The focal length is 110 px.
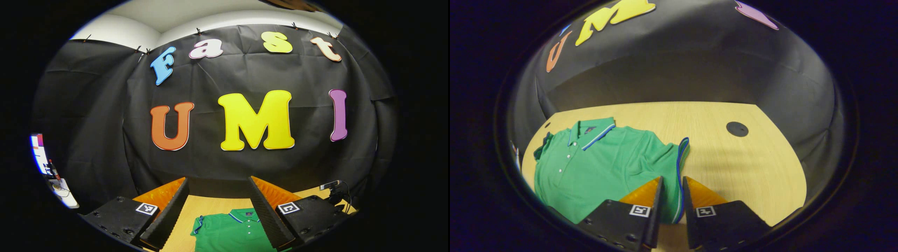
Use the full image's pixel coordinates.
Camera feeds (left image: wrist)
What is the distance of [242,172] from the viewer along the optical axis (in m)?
0.452

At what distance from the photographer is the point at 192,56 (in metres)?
0.503

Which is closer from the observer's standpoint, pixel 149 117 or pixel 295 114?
pixel 295 114

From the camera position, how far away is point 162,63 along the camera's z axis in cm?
53.7

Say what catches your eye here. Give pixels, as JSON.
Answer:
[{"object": "shirt", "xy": [227, 232]}, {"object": "stand", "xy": [332, 191]}]

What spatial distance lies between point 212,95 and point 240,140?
10.11 inches

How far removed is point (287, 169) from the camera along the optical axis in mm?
411

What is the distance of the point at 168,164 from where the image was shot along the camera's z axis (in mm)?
523

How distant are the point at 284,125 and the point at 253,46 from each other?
501 millimetres

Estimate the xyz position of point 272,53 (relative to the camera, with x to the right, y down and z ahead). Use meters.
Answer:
(0.253, -0.434, 0.417)

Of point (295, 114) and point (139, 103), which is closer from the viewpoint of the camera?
point (295, 114)

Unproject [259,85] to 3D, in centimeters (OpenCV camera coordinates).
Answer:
(15.4, -20.4, 43.4)

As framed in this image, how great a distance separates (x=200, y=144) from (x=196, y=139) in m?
0.034

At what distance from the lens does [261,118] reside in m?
0.432

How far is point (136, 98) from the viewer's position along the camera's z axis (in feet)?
1.860

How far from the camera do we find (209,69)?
48.7cm

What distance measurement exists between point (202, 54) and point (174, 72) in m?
0.192
